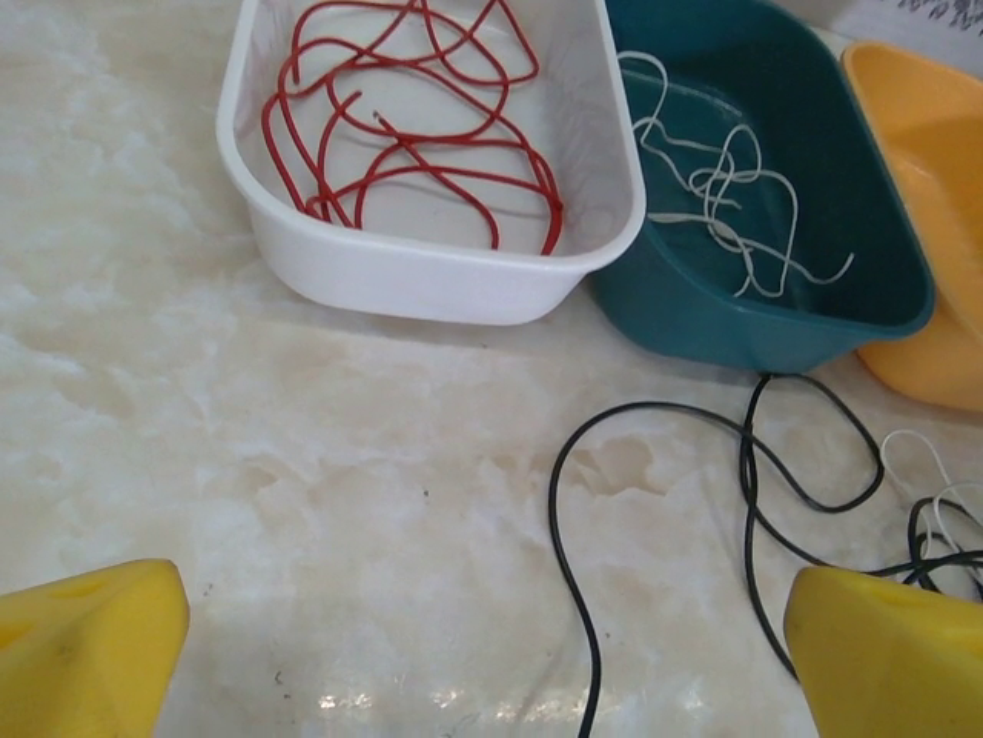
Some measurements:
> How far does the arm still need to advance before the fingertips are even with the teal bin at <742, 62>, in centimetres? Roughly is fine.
About 37 cm along the axis.
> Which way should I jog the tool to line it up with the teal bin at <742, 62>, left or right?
Looks like right.
